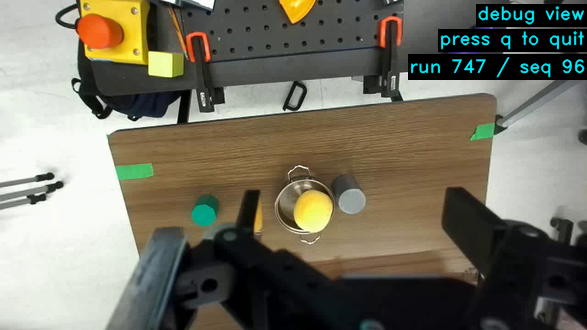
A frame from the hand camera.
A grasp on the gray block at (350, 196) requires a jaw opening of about 4.5cm.
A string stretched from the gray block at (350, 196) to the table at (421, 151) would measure 15.7cm.
